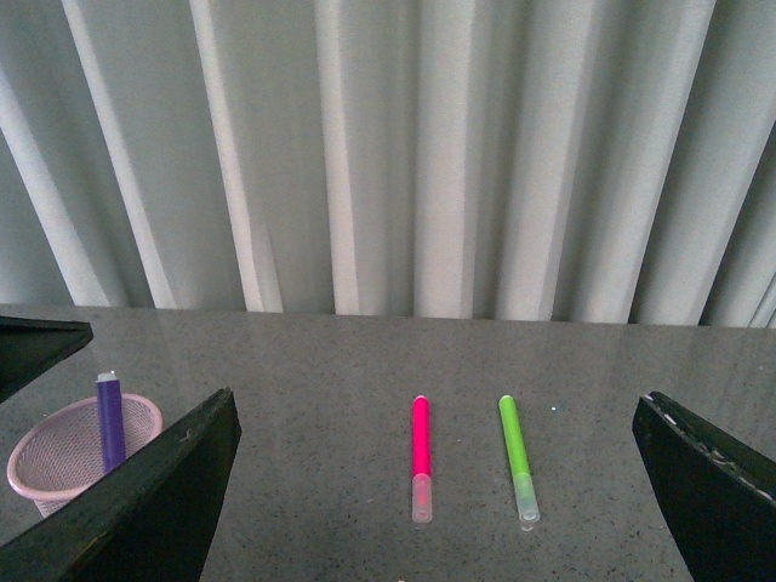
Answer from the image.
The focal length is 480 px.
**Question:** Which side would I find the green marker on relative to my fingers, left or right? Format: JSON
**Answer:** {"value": "right"}

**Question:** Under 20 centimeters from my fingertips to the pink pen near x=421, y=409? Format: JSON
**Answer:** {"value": false}

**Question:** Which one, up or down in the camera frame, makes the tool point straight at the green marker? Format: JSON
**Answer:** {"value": "down"}

